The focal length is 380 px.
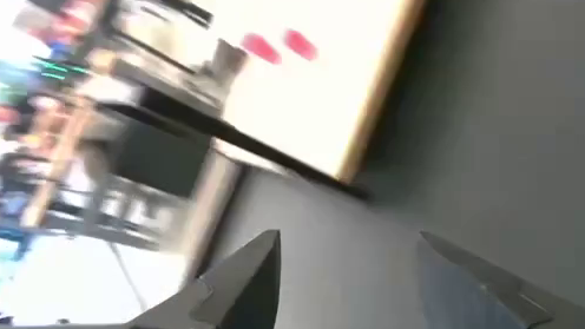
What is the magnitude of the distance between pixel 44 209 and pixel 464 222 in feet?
9.689

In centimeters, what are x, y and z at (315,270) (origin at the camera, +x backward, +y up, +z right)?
(-30.2, -8.5, 1.9)

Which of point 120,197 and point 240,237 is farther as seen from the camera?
point 120,197

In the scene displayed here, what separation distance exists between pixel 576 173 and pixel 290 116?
0.214 m

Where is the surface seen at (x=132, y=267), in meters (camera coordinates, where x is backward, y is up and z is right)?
(-2.947, -0.786, -1.218)

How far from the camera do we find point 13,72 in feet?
9.502

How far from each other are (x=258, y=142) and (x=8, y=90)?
3.404 meters

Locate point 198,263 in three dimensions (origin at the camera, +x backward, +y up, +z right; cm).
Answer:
(-42.7, -11.1, -10.4)

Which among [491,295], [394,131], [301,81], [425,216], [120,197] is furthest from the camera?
[120,197]

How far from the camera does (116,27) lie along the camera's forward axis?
9.322ft

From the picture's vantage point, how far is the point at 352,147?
0.259 metres

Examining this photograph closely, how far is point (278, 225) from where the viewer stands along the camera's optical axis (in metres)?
0.363

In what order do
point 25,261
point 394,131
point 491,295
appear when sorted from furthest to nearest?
point 25,261, point 394,131, point 491,295

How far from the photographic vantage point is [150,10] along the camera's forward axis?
9.527 feet

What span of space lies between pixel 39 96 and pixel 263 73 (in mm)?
3068

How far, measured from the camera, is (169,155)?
8.127ft

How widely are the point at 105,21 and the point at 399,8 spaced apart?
9.894 feet

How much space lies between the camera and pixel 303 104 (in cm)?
32.7

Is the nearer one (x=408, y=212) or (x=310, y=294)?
(x=408, y=212)

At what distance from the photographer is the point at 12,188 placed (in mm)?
2740

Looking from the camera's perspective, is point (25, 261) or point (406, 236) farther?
point (25, 261)

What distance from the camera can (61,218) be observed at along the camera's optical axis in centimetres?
271.3

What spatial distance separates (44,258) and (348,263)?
3709mm
